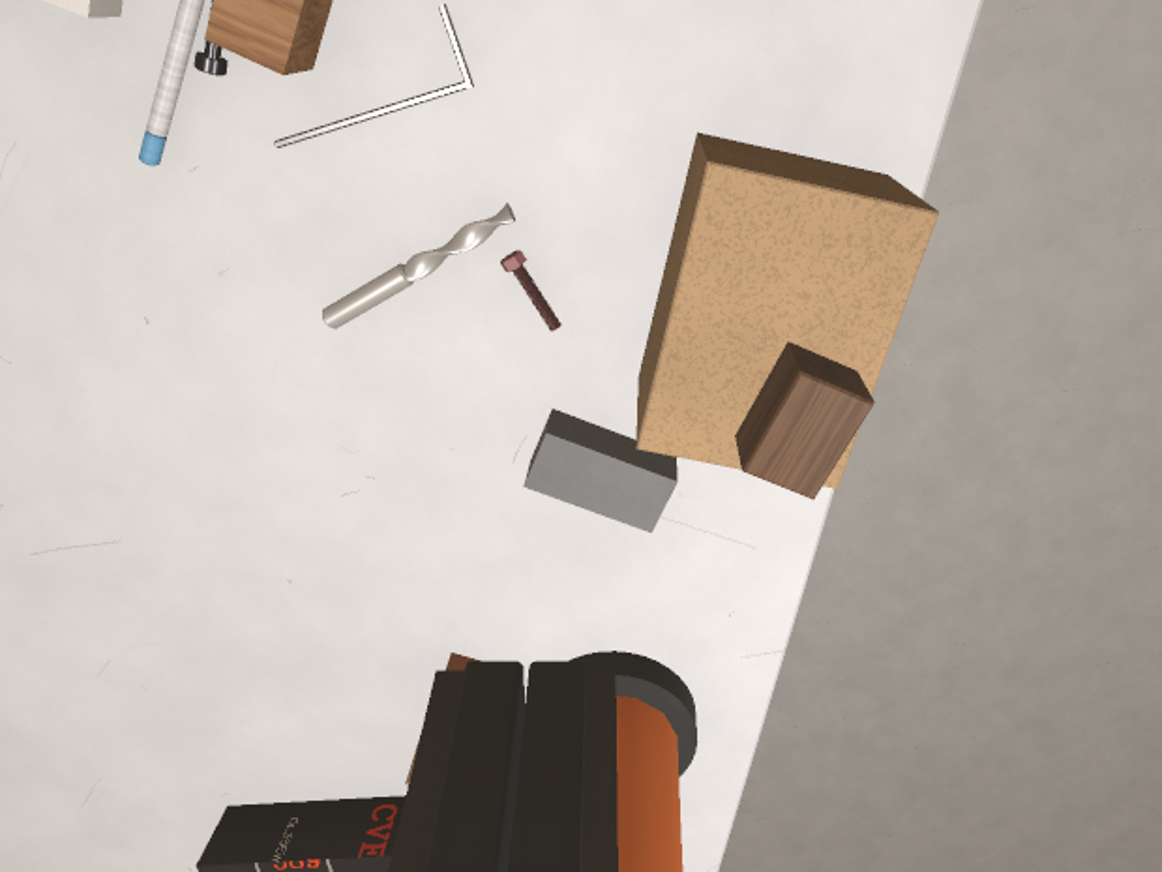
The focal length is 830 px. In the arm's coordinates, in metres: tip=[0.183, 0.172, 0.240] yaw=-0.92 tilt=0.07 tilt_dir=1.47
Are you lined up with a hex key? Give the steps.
Hex key: at (400, 104)
Going straight down, the gripper lands at: (606, 253)
Gap right in the picture: about -0.083 m
Gap up in the picture: about 0.059 m
Picture right, in the arm's axes = (cos(yaw), sin(yaw)) = (cos(-0.92), sin(-0.92)) = (0.606, -0.796)
Picture up, in the arm's axes = (-sin(yaw), cos(yaw)) = (0.796, 0.606)
Move = gap right * picture right + gap up * picture up = -0.083 * (0.606, -0.796) + 0.059 * (0.796, 0.606) = (-0.003, 0.102) m
Goal = tip + move = (0.183, 0.172) + (-0.003, 0.102) = (0.180, 0.274) m
Distance to move = sqrt((-0.003)^2 + 0.102^2) = 0.102 m
Lined up (within 0.02 m)? 0.102 >= 0.02, so no
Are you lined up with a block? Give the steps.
Block: at (803, 420)
Going straight down, the gripper lands at: (606, 253)
Gap right in the picture: about 0.071 m
Gap up in the picture: about -0.028 m
Picture right, in the arm's axes = (cos(yaw), sin(yaw)) = (cos(-0.92), sin(-0.92)) = (0.606, -0.796)
Picture up, in the arm's axes = (-sin(yaw), cos(yaw)) = (0.796, 0.606)
Move = gap right * picture right + gap up * picture up = 0.071 * (0.606, -0.796) + (-0.028) * (0.796, 0.606) = (0.021, -0.073) m
Goal = tip + move = (0.183, 0.172) + (0.021, -0.073) = (0.204, 0.099) m
Distance to move = sqrt(0.021^2 + (-0.073)^2) = 0.076 m
Lined up (within 0.02 m)? 0.076 >= 0.02, so no
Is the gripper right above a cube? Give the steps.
Cube: at (268, 15)
Going straight down, the gripper lands at: (606, 253)
Gap right in the picture: about -0.120 m
Gap up in the picture: about 0.090 m
Picture right, in the arm's axes = (cos(yaw), sin(yaw)) = (cos(-0.92), sin(-0.92)) = (0.606, -0.796)
Picture up, in the arm's axes = (-sin(yaw), cos(yaw)) = (0.796, 0.606)
Move = gap right * picture right + gap up * picture up = -0.120 * (0.606, -0.796) + 0.090 * (0.796, 0.606) = (-0.001, 0.150) m
Goal = tip + move = (0.183, 0.172) + (-0.001, 0.150) = (0.182, 0.322) m
Distance to move = sqrt((-0.001)^2 + 0.150^2) = 0.150 m
Lined up (within 0.02 m)? 0.150 >= 0.02, so no
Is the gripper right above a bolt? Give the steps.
Bolt: at (531, 287)
Going straight down, the gripper lands at: (606, 253)
Gap right in the picture: about -0.031 m
Gap up in the picture: about -0.014 m
Picture right, in the arm's axes = (cos(yaw), sin(yaw)) = (cos(-0.92), sin(-0.92)) = (0.606, -0.796)
Picture up, in the arm's axes = (-sin(yaw), cos(yaw)) = (0.796, 0.606)
Move = gap right * picture right + gap up * picture up = -0.031 * (0.606, -0.796) + (-0.014) * (0.796, 0.606) = (-0.030, 0.016) m
Goal = tip + move = (0.183, 0.172) + (-0.030, 0.016) = (0.153, 0.188) m
Distance to move = sqrt((-0.030)^2 + 0.016^2) = 0.034 m
Lined up (within 0.02 m)? 0.034 >= 0.02, so no
